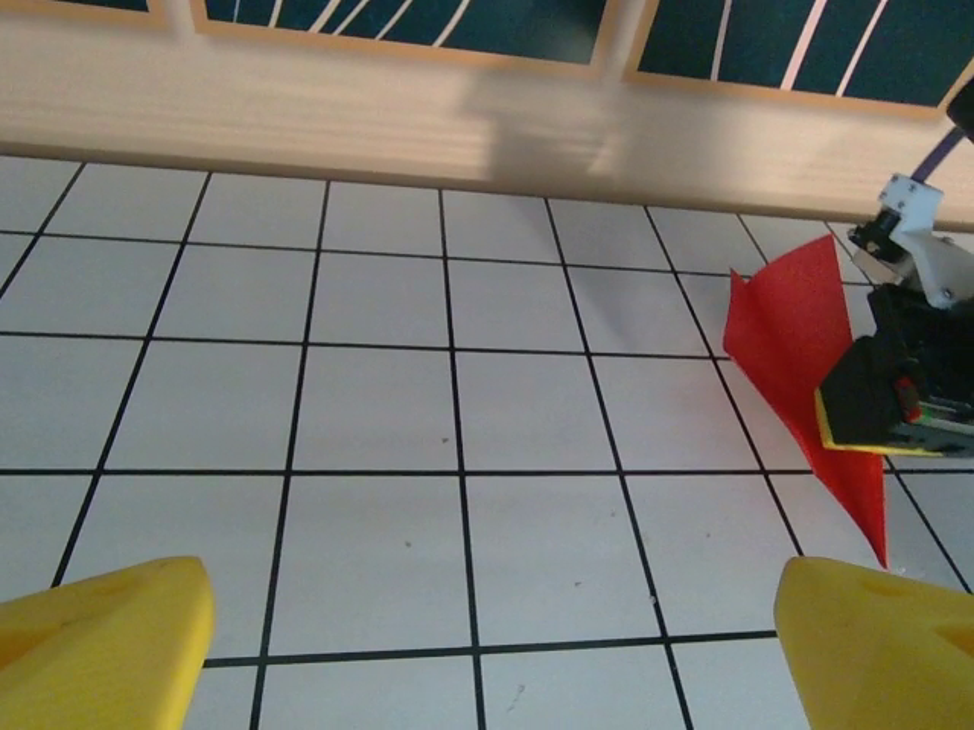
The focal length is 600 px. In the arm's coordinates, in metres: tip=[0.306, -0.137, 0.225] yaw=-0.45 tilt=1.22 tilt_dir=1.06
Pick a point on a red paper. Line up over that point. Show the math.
Red paper: pixel (786, 335)
Going straight down, the gripper lands: below the picture
Error right in the picture ≈ 0.210 m
Error up in the picture ≈ 0.232 m
Picture right, in the arm's axes = (cos(yaw), sin(yaw)) = (cos(-0.45), sin(-0.45)) = (0.900, -0.435)
Picture up, in the arm's axes = (-sin(yaw), cos(yaw)) = (0.435, 0.900)
Move = error right × picture right + error up × picture up = 0.210 × (0.900, -0.435) + 0.232 × (0.435, 0.900) = (0.290, 0.117) m
Goal = tip + move = (0.306, -0.137) + (0.290, 0.117) = (0.596, -0.020) m
Distance to move = √(0.290² + 0.117²) = 0.313 m
Lined up before moving (within 0.02 m)? 0.313 ≥ 0.02, so no
